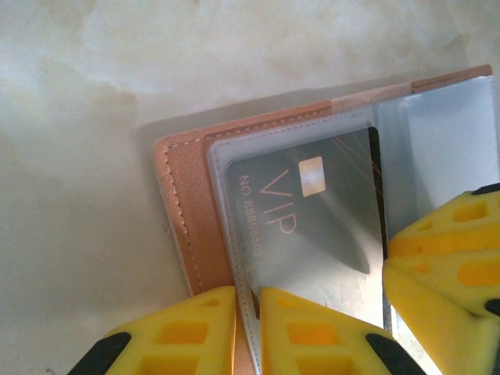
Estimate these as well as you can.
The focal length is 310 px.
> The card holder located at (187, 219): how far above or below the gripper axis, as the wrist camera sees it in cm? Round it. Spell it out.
three centimetres up
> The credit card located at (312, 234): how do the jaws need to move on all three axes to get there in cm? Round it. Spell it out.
two centimetres right, then two centimetres up, then one centimetre forward
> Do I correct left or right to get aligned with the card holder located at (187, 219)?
left
